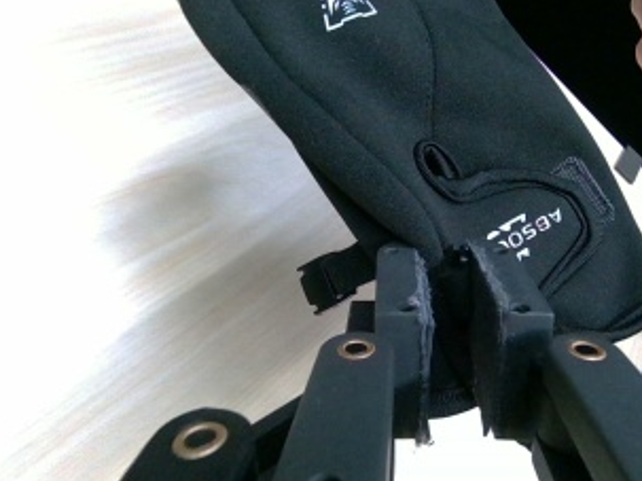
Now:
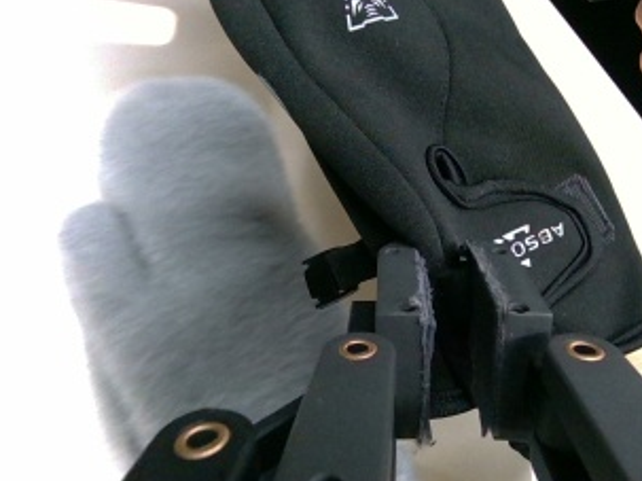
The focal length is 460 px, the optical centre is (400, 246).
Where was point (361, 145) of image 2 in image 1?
moved
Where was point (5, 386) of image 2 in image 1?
out of view
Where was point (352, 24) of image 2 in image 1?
moved
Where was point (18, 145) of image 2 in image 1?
out of view
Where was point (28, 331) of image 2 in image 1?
out of view
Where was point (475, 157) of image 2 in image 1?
moved
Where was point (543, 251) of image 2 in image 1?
moved
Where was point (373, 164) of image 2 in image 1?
moved
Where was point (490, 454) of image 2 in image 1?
out of view
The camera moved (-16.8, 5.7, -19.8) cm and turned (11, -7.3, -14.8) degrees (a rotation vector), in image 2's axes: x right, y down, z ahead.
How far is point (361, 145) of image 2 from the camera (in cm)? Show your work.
Same point in image 1: it moved, so can't triangulate
Depth ≈ 10.2 cm
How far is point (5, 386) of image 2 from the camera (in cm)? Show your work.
Same point in image 1: out of view, so can't triangulate
Depth ≈ 18.2 cm
